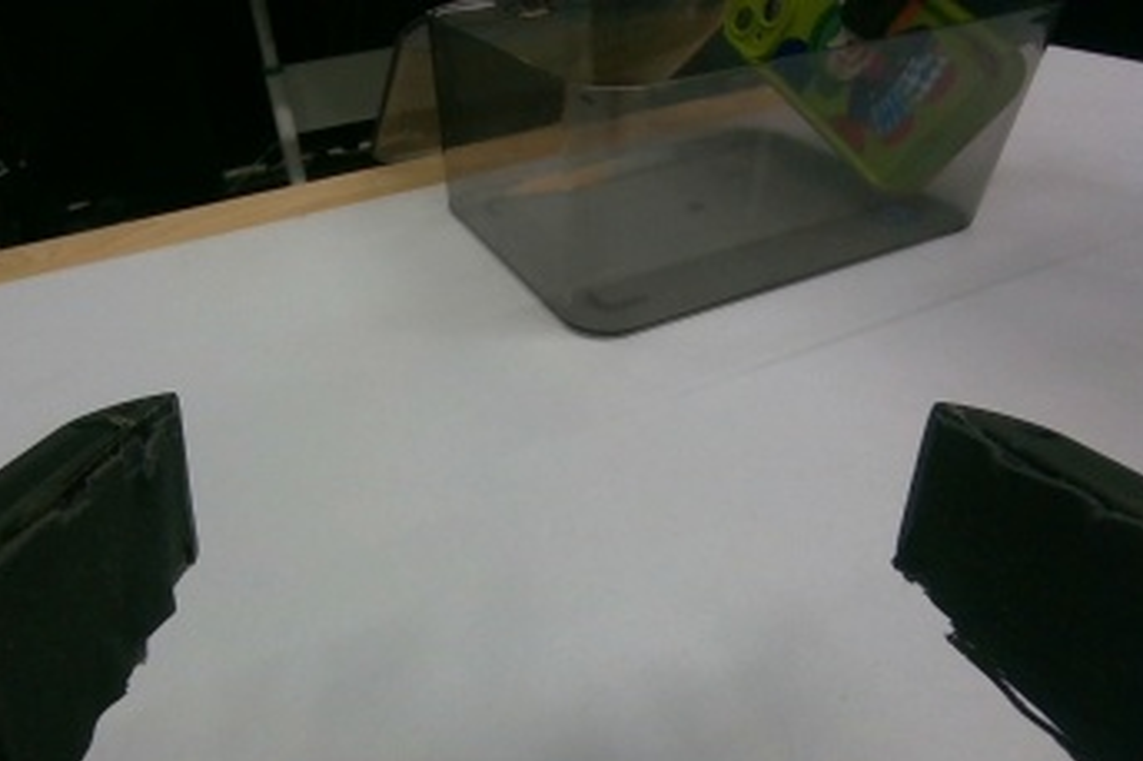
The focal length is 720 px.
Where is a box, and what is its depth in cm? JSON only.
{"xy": [706, 147], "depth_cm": 25.8}
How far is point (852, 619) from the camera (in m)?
0.190
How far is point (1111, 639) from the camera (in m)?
0.065
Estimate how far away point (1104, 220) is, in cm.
34.8
